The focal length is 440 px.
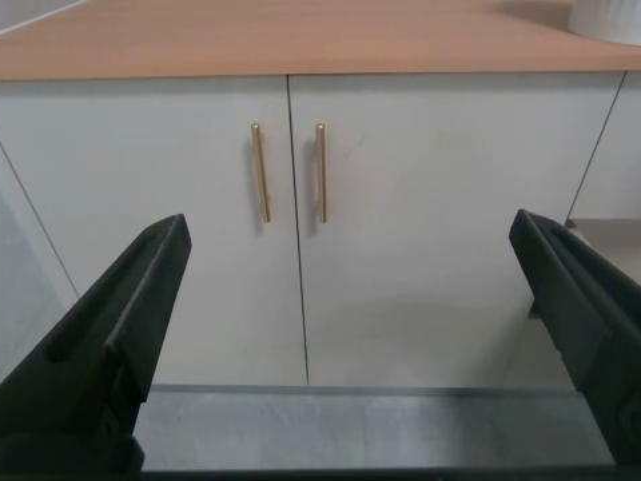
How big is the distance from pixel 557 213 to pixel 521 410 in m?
0.540

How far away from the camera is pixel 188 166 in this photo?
559 mm

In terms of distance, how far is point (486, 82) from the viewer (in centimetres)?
48.2

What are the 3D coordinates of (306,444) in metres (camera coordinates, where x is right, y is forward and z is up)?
(-0.029, 0.902, -0.423)

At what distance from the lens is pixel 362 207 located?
59.6 cm

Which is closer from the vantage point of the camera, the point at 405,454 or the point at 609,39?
the point at 609,39

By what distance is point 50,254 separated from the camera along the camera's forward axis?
657 mm

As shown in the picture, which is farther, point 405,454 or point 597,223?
point 405,454

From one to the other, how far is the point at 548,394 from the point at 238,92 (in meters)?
0.908

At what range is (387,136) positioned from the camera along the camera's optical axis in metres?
0.528

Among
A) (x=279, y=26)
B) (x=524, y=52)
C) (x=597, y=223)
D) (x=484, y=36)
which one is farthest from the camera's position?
(x=597, y=223)

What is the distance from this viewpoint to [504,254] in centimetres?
64.2

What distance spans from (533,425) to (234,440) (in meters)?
0.630

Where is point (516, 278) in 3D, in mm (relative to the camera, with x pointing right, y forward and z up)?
(302, 672, -59)

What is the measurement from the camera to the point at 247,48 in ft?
1.657

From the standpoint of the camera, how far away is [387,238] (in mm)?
630

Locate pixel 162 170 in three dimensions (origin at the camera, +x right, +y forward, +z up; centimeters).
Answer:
(-20.4, 56.4, 9.1)

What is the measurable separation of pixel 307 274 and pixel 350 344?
0.618 feet

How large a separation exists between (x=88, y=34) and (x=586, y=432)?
114.7 cm

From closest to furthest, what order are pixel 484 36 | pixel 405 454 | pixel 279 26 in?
1. pixel 484 36
2. pixel 279 26
3. pixel 405 454

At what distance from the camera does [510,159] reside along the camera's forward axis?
1.783ft

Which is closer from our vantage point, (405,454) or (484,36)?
(484,36)

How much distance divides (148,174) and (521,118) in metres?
0.464
